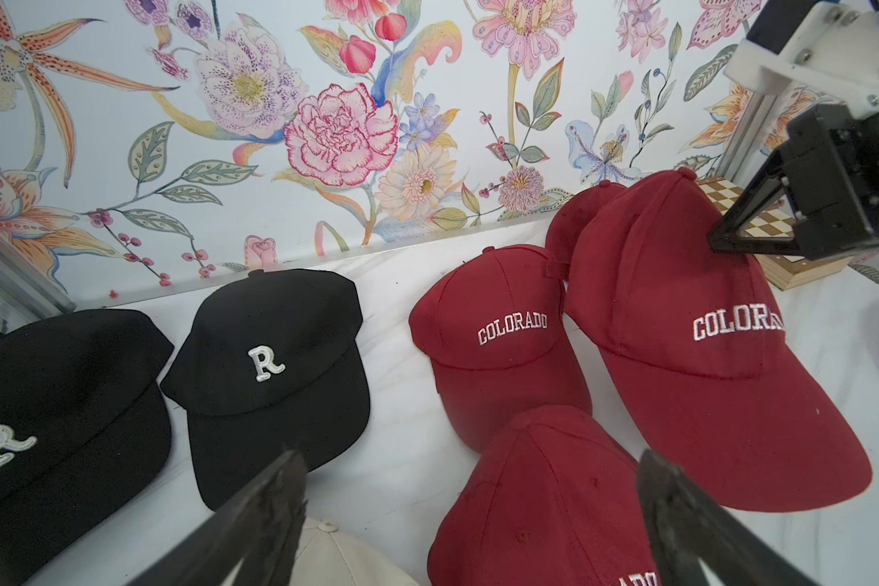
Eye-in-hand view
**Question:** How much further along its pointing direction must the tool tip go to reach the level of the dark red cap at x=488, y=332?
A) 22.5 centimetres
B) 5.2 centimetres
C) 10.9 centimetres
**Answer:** A) 22.5 centimetres

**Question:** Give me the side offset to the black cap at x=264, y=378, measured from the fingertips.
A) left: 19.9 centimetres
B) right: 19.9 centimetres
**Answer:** A) left: 19.9 centimetres

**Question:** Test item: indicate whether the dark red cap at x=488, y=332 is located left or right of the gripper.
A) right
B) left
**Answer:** A) right

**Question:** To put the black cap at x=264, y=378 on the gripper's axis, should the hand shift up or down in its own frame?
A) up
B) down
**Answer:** B) down

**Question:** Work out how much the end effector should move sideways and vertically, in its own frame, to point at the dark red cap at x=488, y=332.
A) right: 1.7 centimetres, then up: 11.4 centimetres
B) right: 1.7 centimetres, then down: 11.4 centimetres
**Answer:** B) right: 1.7 centimetres, then down: 11.4 centimetres

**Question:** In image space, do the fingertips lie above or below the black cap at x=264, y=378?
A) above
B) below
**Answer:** B) below

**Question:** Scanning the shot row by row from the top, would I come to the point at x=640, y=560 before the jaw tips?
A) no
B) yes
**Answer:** A) no

